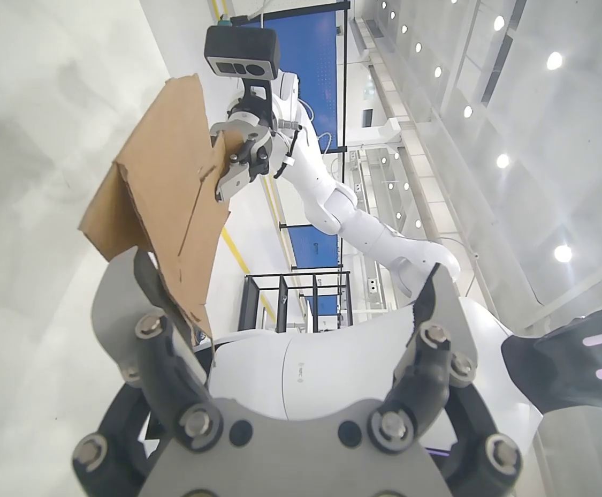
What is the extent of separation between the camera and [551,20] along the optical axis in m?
2.794

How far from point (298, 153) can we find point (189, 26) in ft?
7.082

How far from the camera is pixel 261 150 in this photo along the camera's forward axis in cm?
29.0

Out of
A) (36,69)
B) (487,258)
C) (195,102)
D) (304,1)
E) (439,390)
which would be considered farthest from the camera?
(487,258)

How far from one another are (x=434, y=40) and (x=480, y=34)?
111.9cm

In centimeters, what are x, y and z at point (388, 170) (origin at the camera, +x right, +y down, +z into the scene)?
(211.7, -189.0, 617.8)

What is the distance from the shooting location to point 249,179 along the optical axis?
0.282m

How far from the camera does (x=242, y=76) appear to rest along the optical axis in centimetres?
25.6

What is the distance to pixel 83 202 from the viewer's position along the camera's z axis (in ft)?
0.997

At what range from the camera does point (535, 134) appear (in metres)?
3.314

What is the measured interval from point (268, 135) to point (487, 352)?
18.79 inches

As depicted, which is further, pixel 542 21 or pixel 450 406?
pixel 542 21

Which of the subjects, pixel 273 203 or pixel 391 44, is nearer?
pixel 273 203

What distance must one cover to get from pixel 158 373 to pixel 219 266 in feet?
6.992

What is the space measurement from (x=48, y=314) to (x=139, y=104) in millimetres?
348

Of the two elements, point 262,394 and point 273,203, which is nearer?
point 262,394

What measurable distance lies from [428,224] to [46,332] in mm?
5813

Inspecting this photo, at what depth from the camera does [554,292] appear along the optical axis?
3310mm

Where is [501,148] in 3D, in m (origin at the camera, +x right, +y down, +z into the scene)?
(3.128, -1.570, 3.887)

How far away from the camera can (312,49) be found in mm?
2494

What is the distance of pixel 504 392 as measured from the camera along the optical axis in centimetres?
38.2

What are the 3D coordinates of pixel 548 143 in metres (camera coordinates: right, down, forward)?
(3.243, -1.379, 3.165)

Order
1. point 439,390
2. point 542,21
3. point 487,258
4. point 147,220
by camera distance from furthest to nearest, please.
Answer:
point 487,258, point 542,21, point 147,220, point 439,390
